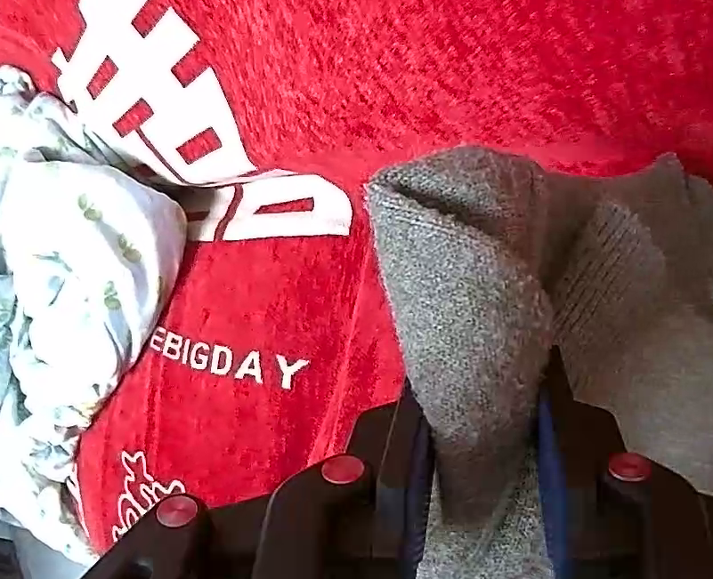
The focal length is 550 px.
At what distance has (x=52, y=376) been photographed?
61.3 cm

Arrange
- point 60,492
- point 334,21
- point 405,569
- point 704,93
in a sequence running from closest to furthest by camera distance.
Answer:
point 405,569 < point 704,93 < point 334,21 < point 60,492

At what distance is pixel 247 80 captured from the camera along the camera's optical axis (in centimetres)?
33.3

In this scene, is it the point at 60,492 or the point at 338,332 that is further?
the point at 60,492

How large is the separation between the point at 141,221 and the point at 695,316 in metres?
0.499

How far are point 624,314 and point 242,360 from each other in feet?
1.209

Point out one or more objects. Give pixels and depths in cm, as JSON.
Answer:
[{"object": "grey knit", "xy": [469, 279], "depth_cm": 10.2}]

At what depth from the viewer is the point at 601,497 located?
74mm

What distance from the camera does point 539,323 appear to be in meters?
0.101

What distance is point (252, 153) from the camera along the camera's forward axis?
0.381m

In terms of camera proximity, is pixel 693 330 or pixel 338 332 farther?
pixel 338 332

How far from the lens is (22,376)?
0.647m

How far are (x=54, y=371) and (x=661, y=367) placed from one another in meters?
0.658

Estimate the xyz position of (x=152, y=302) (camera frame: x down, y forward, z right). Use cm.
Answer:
(1.8, 54.9, -21.6)

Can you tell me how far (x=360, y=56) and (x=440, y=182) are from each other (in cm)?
13.1

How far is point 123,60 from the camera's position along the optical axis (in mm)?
411

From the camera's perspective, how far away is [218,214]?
1.911 feet

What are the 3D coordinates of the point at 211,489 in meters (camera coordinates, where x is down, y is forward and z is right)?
(0.165, 0.425, -0.126)
